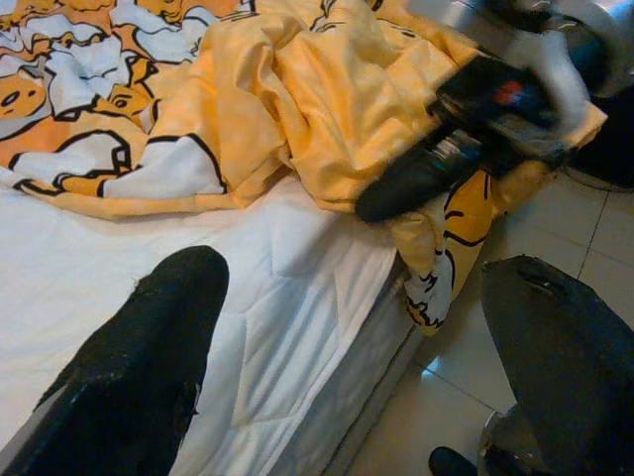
> What distance is the spot at pixel (567, 337) from the camera at in m? Tell me briefly.
About 0.070 meters.
> What's the z-distance of the spot at pixel (570, 288) from the camera in m? Tell me briefly.
Depth: 0.078 meters.
> From where this photo was taken, how far away is the spot at pixel (329, 145) in m? Tell me briefly.
Roughly 0.326 meters.
> I'm trying to tell which is farther from the camera, the spot at pixel (373, 351) or the spot at pixel (81, 30). Tell me briefly.
Looks like the spot at pixel (81, 30).
> What depth does the camera see the spot at pixel (40, 85) at in m? Tell me briefly.
0.487 meters.
> How far away from the viewer does the spot at pixel (474, 194) sit in m? Tell me briefly.
Maybe 0.453 meters.
> What's the 3D distance the spot at pixel (567, 337) to the spot at pixel (474, 194) in m? Tell me briefly.
I'd say 0.410 meters.
